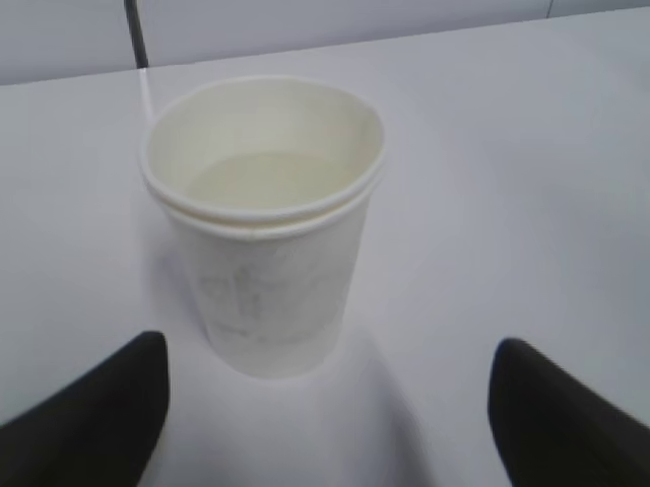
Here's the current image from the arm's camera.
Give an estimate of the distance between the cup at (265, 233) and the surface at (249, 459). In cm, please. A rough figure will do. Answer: 8 centimetres.
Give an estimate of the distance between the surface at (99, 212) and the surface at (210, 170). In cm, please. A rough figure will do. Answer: 9 centimetres.
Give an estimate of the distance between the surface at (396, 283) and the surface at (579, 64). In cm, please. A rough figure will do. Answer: 29 centimetres.
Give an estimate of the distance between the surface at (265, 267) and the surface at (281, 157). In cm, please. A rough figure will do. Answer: 6 centimetres.
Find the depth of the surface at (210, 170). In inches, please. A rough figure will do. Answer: 7 inches.
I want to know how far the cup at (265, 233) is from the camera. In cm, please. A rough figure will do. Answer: 11 centimetres.
